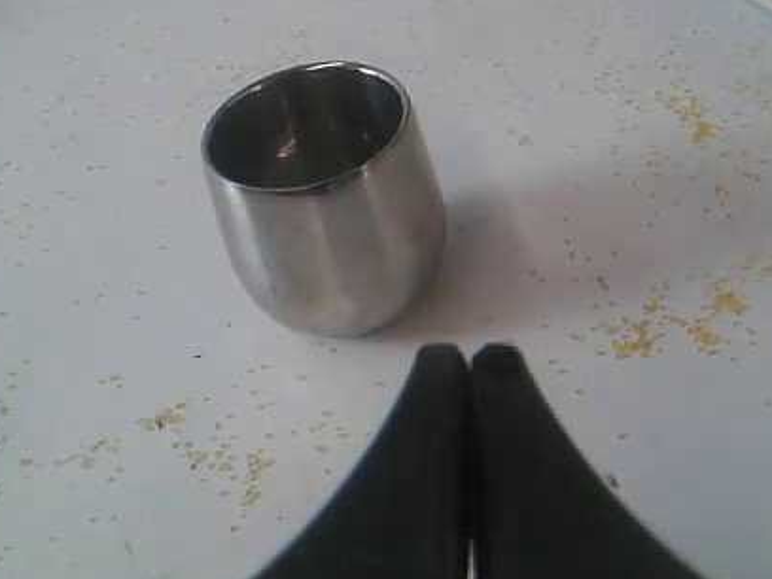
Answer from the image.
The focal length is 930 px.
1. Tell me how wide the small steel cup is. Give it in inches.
2.7in.
